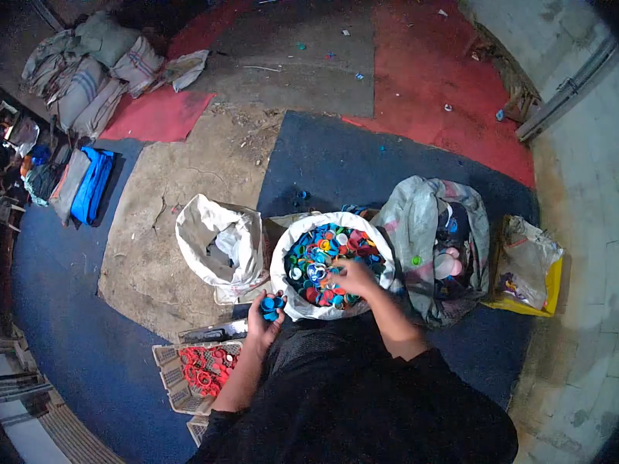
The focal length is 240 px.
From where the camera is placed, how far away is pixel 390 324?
1.508 ft

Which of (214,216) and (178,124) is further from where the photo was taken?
(178,124)

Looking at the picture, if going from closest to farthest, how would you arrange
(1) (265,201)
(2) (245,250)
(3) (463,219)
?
1. (2) (245,250)
2. (3) (463,219)
3. (1) (265,201)

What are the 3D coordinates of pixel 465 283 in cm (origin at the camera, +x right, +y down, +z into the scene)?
(59.6, 19.4, 74.9)

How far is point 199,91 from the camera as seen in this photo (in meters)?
1.665

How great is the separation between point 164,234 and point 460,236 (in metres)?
1.806

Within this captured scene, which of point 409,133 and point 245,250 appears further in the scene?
point 409,133

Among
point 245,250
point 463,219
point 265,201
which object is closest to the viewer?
point 245,250

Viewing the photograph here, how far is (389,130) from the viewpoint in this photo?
160.2 cm

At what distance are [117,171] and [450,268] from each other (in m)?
2.368

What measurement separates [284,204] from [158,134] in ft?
4.157

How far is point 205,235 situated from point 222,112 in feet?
4.127

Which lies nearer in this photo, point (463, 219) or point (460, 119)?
point (463, 219)

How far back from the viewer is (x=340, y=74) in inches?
67.78

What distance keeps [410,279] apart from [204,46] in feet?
9.008

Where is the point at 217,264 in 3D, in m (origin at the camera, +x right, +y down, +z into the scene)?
(-0.312, 0.111, 0.756)

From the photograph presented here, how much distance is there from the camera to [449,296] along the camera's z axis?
0.730 m

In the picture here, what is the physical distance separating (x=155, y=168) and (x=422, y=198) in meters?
1.815

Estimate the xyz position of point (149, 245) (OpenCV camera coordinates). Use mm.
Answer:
(-1191, 97, 1472)

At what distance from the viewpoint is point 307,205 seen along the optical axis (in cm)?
151.1

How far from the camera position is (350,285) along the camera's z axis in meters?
0.552

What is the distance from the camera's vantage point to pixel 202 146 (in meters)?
1.561

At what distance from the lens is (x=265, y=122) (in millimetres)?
1602
